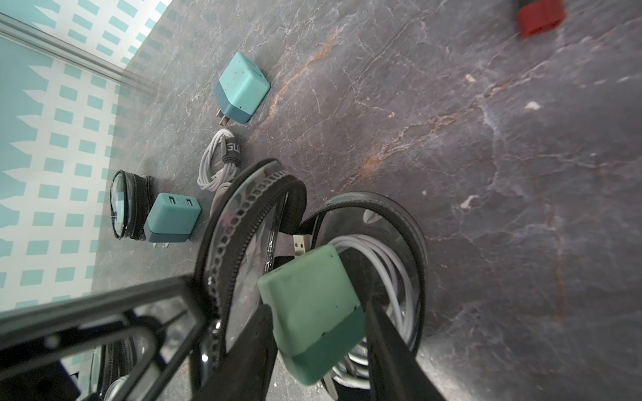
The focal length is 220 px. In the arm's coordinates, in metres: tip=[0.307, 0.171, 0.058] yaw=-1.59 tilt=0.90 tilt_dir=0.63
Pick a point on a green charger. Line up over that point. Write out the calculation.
Green charger: at (305, 287)
Spot straight below the gripper: (325, 318)
Error right in the picture ≈ -0.008 m
Error up in the picture ≈ 0.012 m
Picture right, in the arm's axes = (cos(yaw), sin(yaw)) = (cos(-1.59), sin(-1.59)) = (-0.019, -1.000)
Picture up, in the arm's axes = (-sin(yaw), cos(yaw)) = (1.000, -0.019)
Move = error right × picture right + error up × picture up = -0.008 × (-0.019, -1.000) + 0.012 × (1.000, -0.019) = (0.012, 0.008) m
Goal = tip + move = (0.307, 0.171) + (0.012, 0.008) = (0.319, 0.179) m
Distance to move = √(0.012² + 0.008²) = 0.014 m
Lined up before moving (within 0.02 m)? 0.014 < 0.02, so yes
